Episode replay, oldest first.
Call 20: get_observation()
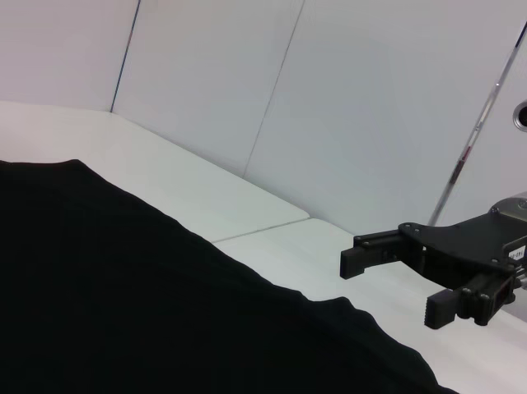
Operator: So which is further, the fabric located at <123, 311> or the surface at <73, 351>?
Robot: The fabric located at <123, 311>
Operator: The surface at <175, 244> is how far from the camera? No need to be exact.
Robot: About 62 cm
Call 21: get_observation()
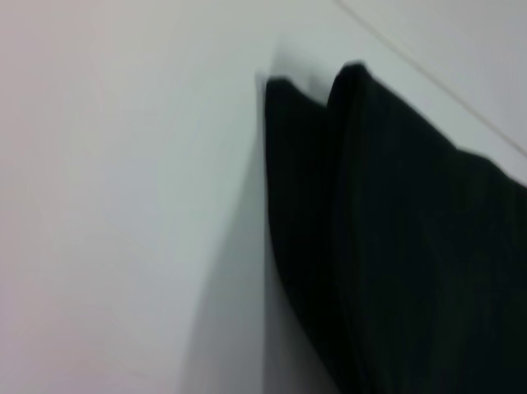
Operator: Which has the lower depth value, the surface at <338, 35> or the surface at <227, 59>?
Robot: The surface at <227, 59>
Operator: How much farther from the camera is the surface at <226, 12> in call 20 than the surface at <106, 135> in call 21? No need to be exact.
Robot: 83 cm
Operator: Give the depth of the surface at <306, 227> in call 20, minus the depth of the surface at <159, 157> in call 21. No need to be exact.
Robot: 67 cm
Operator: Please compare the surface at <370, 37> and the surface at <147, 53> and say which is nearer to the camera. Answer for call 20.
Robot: The surface at <370, 37>
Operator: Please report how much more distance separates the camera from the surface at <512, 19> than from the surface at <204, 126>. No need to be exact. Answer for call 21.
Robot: About 35 cm
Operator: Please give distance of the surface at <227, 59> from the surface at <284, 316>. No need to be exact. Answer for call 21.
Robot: About 14 cm
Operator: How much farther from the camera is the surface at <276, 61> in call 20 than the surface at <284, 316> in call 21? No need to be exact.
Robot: 76 cm
